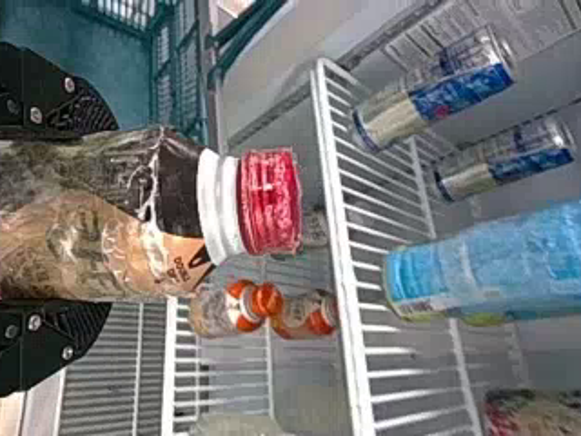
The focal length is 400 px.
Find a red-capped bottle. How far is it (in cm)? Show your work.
Position in the image: (231, 309)
Edge pixels: (233, 285), (238, 333)
Span in pixels = √((238 - 233)² + (333 - 285)²) = 48 px
Real span ≈ 5.8 cm
Depth = focal length × real span / span in pixels = 400 × 5.8 / 48 = 48.3 cm
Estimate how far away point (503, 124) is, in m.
0.518
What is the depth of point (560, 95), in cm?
47.1
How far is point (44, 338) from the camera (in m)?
0.130
